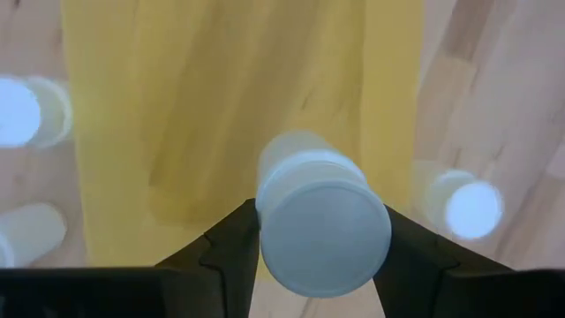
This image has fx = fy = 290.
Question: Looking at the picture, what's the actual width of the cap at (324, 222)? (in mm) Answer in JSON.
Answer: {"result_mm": 36}

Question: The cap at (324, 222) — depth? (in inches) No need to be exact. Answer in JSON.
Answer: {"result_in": 3}

